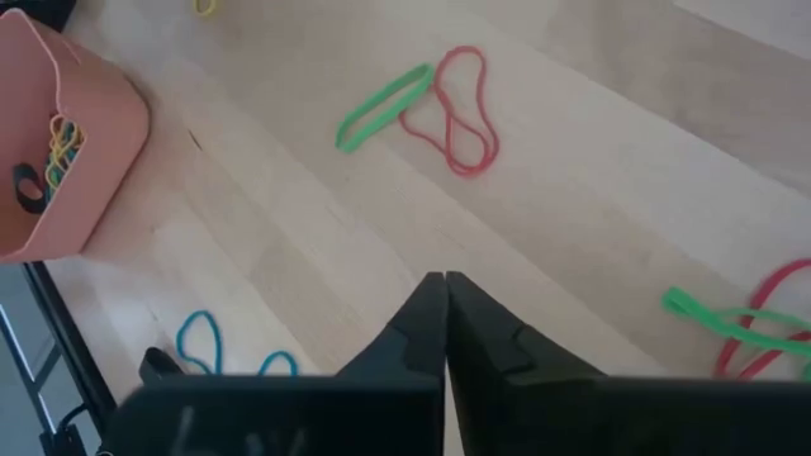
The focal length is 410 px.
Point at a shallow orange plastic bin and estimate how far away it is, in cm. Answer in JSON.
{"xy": [83, 86], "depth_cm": 31.7}
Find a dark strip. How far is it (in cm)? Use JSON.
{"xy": [83, 367], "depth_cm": 38.7}
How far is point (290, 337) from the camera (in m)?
0.284
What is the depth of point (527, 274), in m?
0.219
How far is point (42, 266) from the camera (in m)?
0.444
